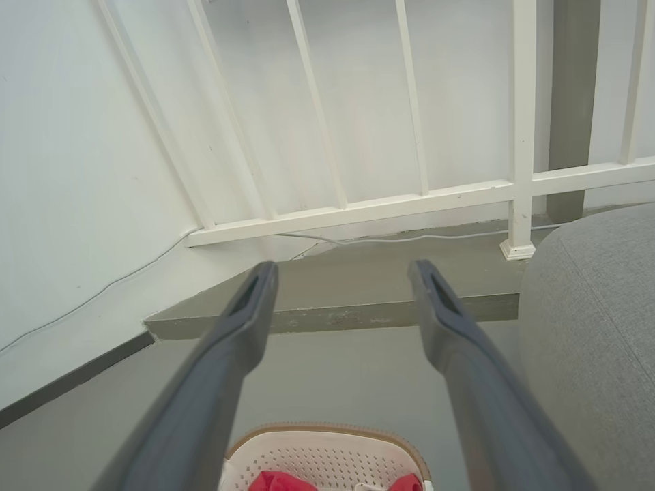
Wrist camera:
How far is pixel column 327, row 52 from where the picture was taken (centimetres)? Somewhere near 83.8 centimetres.
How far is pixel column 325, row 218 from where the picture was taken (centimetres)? Somewhere near 79.3 centimetres.
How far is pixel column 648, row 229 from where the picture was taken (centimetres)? Somewhere near 32.2 centimetres.
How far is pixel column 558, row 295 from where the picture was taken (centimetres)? Somewhere near 34.8 centimetres.
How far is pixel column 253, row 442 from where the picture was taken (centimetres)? Somewhere near 46.1 centimetres.
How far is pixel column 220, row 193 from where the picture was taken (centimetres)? Somewhere near 92.5 centimetres.
